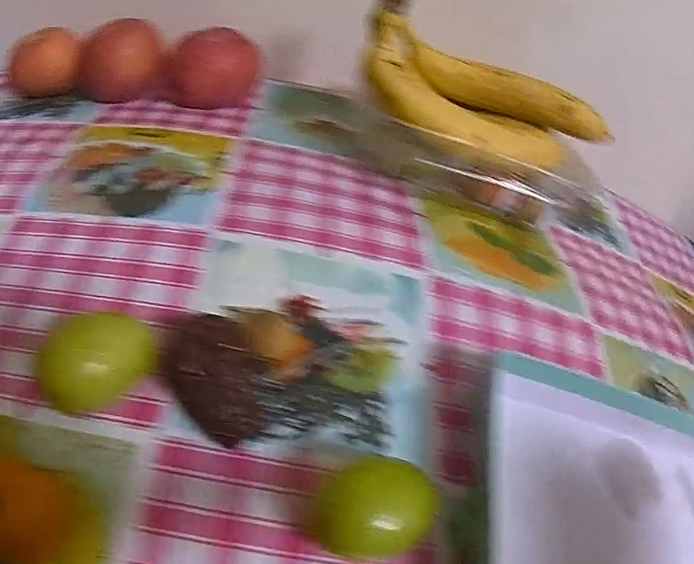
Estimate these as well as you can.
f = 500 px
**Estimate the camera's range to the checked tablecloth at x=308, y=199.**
~316 mm

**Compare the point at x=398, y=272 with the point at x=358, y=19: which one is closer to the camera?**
the point at x=398, y=272

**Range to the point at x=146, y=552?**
~151 mm

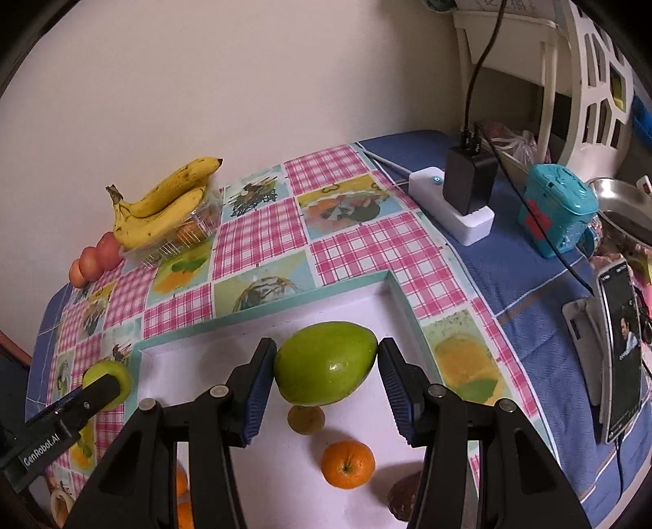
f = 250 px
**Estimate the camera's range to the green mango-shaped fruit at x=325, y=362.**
~101 mm

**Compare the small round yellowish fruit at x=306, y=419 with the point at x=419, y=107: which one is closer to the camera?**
the small round yellowish fruit at x=306, y=419

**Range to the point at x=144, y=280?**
~326 mm

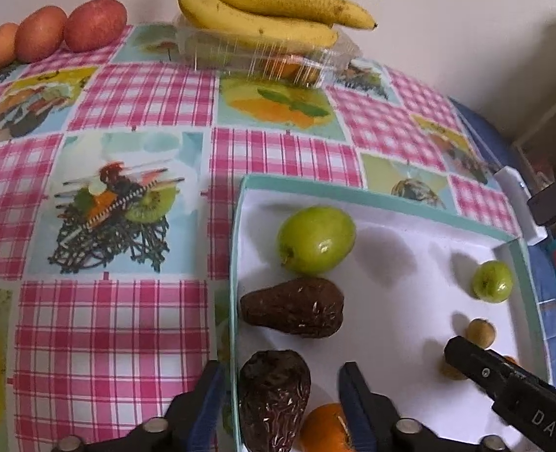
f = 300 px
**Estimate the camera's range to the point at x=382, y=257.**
~215 mm

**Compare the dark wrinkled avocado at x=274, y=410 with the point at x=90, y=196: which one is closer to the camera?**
the dark wrinkled avocado at x=274, y=410

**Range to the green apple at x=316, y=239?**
~164 mm

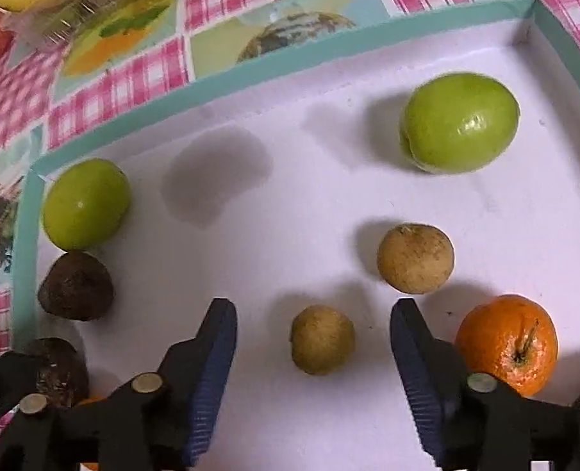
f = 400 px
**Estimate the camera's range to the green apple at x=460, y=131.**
~124 mm

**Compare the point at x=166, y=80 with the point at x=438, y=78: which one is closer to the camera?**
the point at x=438, y=78

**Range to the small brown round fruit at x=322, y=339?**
~132 mm

